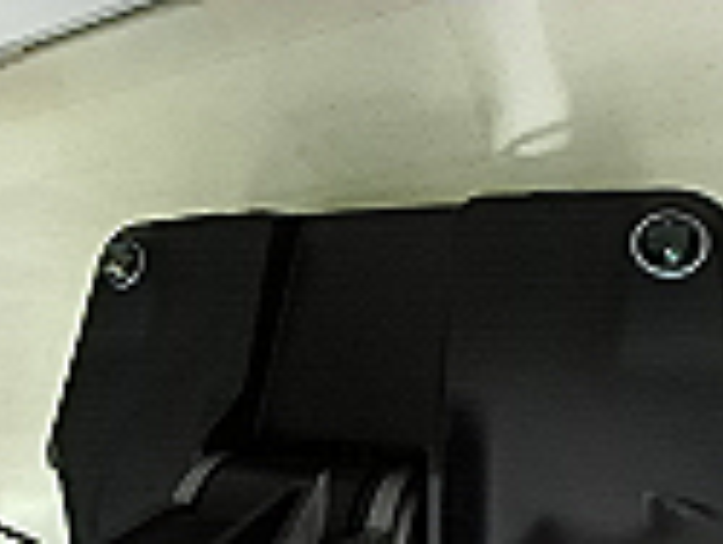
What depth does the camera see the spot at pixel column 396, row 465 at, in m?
Around 0.39 m
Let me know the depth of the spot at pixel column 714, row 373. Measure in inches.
Around 14 in
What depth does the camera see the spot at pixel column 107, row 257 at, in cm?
Around 60 cm
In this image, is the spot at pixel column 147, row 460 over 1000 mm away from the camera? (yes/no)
No
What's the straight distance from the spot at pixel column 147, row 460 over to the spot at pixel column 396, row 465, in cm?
Around 26 cm
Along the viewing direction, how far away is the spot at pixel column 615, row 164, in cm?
Around 68 cm
